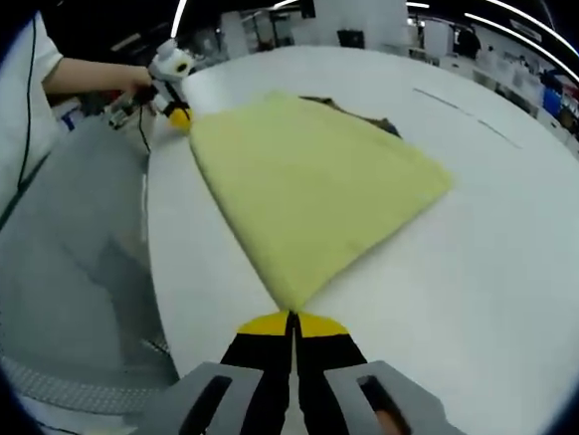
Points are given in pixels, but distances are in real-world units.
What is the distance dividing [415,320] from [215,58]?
6890 millimetres

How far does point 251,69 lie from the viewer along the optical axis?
2.502 ft

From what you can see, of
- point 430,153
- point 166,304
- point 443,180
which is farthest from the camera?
point 430,153

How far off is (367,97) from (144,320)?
1.534 ft

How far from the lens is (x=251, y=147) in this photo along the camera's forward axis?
0.243 m

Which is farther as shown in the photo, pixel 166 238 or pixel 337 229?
pixel 166 238

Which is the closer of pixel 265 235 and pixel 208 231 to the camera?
pixel 265 235

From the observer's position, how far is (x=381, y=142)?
0.210m

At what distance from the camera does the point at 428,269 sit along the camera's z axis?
0.400 ft

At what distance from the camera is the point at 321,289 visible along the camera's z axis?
0.424ft

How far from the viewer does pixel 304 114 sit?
28.4cm

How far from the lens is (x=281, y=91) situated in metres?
0.413

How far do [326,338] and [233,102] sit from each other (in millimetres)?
487

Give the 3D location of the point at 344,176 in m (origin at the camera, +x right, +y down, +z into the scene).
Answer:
(0.049, -0.037, 0.183)

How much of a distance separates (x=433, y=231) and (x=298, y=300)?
0.382 feet

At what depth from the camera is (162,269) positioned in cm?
15.8

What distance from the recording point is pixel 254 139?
0.257 m

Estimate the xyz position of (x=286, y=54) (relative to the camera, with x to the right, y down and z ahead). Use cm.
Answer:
(-2.7, -98.4, 99.5)

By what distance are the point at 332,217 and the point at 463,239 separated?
0.371 ft

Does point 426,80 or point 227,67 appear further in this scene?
point 227,67

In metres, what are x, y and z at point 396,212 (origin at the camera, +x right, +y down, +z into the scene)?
(0.082, -0.004, 0.148)

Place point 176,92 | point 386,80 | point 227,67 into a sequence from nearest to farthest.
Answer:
point 176,92 → point 386,80 → point 227,67

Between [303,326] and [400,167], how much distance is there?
6.53 inches
